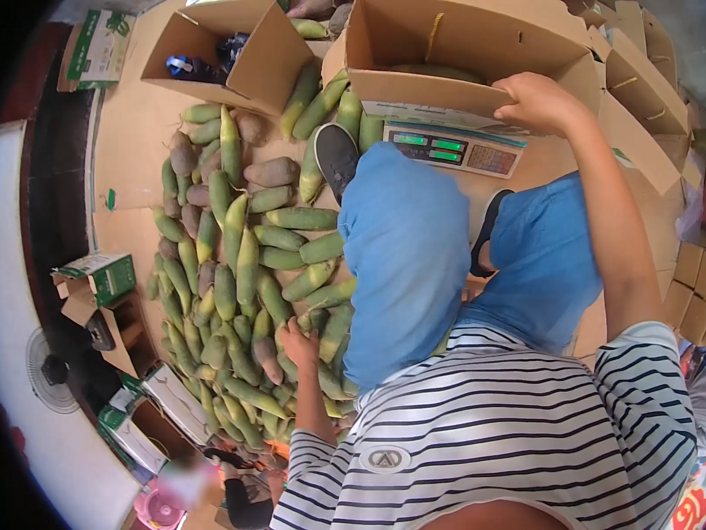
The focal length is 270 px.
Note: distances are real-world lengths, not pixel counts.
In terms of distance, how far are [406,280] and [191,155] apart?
0.741 m

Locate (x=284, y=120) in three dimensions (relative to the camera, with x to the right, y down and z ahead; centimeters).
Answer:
(-18.4, -36.2, 60.6)

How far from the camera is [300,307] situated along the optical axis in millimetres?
765

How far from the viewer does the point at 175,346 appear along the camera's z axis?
77.3 centimetres

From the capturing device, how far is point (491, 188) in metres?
0.602

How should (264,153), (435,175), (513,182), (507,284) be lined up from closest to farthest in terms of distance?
1. (435,175)
2. (507,284)
3. (513,182)
4. (264,153)

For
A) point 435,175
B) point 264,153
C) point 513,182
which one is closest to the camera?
point 435,175

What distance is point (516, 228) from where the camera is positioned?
1.352 ft

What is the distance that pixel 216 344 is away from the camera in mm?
699

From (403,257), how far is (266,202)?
52.9 cm

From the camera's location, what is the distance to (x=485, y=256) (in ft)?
1.818

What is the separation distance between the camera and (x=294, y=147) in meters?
0.661

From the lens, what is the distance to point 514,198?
46.8cm

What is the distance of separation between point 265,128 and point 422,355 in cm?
67.0

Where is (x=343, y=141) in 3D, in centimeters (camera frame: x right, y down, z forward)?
(-2.6, -26.9, 55.0)

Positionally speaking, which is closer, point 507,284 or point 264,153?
point 507,284

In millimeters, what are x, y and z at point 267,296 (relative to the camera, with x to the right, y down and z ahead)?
(-244, 88, 737)

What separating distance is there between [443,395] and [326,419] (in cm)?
32.2

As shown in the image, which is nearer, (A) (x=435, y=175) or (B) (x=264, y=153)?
(A) (x=435, y=175)

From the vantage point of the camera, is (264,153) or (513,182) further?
(264,153)

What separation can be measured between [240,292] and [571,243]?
727 mm

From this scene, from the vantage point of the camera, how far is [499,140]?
0.491 meters

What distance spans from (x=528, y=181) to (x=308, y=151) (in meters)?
0.561
